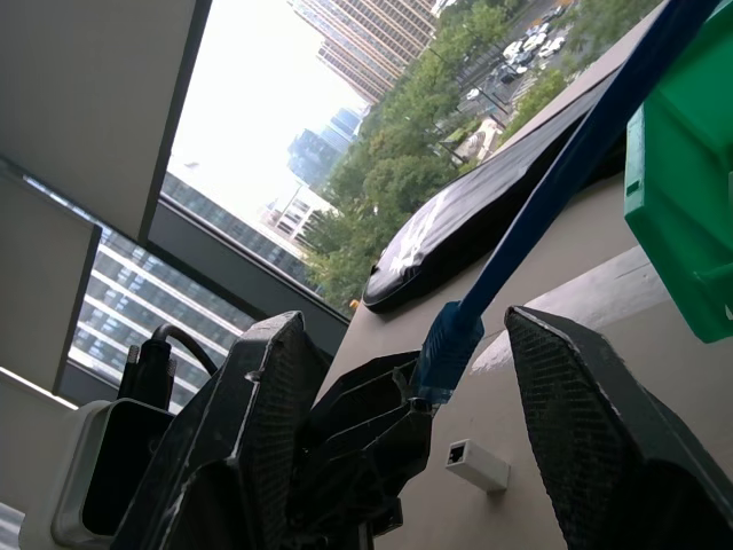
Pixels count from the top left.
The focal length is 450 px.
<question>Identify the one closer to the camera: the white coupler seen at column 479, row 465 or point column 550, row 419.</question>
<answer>point column 550, row 419</answer>
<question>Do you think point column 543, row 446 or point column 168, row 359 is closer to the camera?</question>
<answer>point column 543, row 446</answer>
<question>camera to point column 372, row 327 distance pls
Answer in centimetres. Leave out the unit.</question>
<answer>67.5</answer>
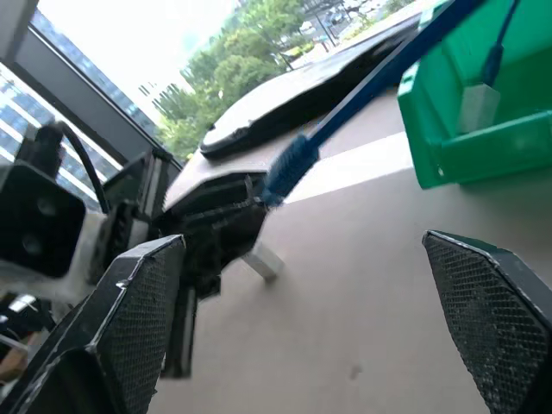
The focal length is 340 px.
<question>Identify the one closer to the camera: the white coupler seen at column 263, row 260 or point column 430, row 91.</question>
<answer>point column 430, row 91</answer>
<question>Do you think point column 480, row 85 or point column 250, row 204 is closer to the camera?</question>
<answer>point column 250, row 204</answer>
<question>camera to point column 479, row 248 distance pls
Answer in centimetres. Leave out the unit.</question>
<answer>7.6</answer>
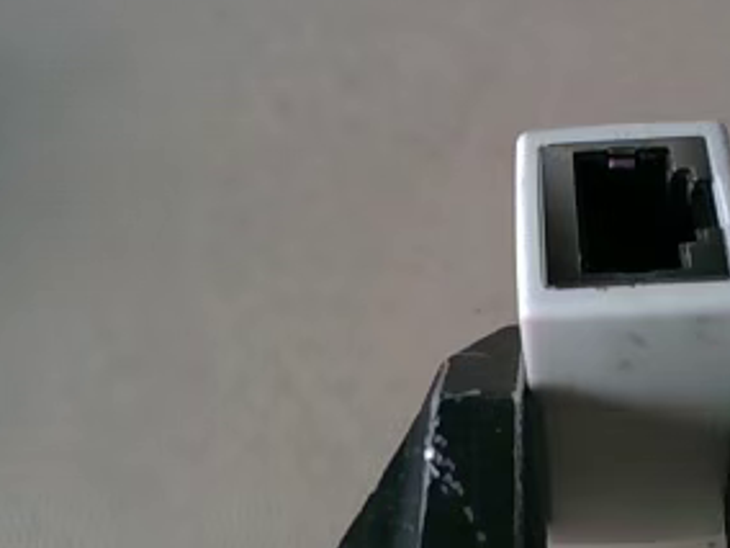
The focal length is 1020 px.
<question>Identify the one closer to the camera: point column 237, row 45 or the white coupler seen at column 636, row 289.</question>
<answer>white coupler seen at column 636, row 289</answer>
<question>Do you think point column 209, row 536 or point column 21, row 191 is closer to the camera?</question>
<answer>point column 209, row 536</answer>
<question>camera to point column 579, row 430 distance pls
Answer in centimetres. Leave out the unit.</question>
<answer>8.2</answer>
